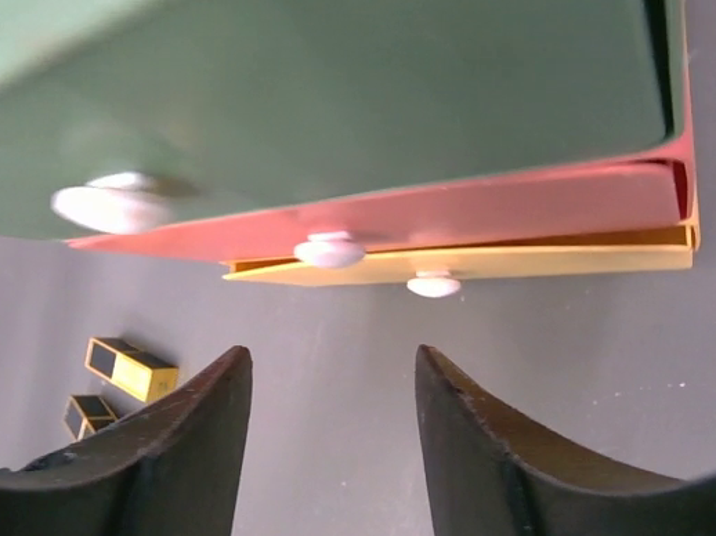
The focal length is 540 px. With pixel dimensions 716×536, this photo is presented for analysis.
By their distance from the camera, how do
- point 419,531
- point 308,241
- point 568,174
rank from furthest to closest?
point 419,531 > point 308,241 > point 568,174

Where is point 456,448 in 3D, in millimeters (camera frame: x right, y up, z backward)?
(17, -32, -95)

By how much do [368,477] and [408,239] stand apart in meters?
0.163

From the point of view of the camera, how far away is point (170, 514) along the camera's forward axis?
0.074 meters

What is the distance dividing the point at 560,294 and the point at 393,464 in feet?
0.387

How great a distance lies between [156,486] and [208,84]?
52 mm

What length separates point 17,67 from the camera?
67 mm

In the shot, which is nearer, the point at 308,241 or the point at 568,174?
the point at 568,174

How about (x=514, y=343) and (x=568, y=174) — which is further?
(x=514, y=343)

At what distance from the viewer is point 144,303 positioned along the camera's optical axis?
39.3 centimetres

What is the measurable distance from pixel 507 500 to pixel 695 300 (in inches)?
7.12

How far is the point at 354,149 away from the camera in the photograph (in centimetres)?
8.6

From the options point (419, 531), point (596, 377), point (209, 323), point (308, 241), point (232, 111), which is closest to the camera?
point (232, 111)

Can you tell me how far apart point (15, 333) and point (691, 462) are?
0.536 metres

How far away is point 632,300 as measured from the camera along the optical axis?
0.724 ft

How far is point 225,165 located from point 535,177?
56 millimetres

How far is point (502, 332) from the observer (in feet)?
0.814

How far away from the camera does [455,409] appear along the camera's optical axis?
0.323 feet

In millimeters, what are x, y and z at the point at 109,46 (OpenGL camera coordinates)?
(-28, 25, -61)

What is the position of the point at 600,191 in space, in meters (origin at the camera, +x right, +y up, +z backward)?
(0.047, 0.015, -0.106)

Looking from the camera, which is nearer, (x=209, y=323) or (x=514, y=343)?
(x=514, y=343)

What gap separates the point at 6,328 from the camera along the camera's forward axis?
19.99 inches

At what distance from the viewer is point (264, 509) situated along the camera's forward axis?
0.314 metres
